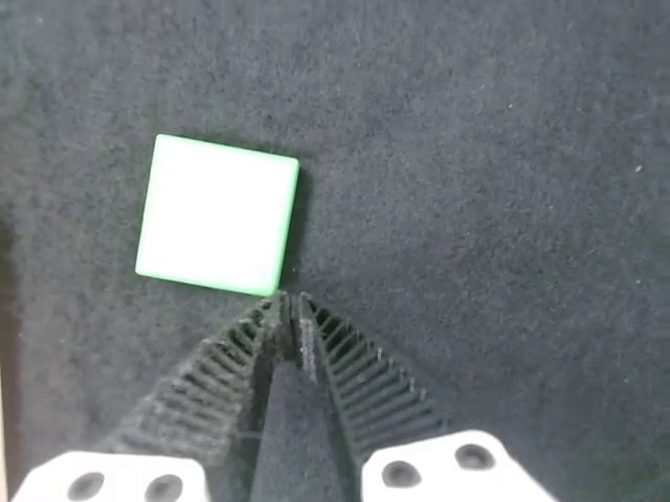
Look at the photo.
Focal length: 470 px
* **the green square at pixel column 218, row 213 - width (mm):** 36
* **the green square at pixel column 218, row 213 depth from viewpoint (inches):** 5
